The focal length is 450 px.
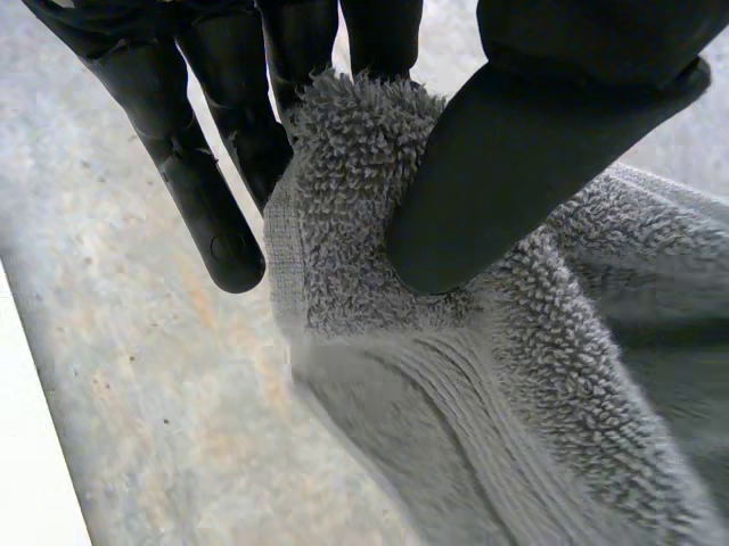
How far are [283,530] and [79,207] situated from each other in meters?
0.506

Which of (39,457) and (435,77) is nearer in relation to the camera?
(39,457)

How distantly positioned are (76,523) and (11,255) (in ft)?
1.174

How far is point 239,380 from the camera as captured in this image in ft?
1.861

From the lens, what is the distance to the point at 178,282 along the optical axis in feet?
1.950

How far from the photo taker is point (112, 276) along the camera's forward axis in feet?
1.953

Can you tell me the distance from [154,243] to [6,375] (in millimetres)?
228

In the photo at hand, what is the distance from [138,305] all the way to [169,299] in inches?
1.62

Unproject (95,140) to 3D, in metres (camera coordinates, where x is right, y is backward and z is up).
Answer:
(-0.387, -0.634, 0.196)

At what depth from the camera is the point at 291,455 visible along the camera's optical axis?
1.796 ft

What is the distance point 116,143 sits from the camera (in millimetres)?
634

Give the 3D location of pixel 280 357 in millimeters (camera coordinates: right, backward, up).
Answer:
(-109, -574, -104)

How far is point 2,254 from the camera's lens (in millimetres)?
599

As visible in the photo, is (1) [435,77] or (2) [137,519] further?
(1) [435,77]

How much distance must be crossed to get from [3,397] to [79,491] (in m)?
0.142

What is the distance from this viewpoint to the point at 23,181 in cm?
62.1

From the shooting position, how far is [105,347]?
1.888 feet

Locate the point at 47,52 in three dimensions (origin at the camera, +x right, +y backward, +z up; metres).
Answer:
(-0.473, -0.659, 0.333)

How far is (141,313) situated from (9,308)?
0.539ft

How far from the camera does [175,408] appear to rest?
55.9 centimetres
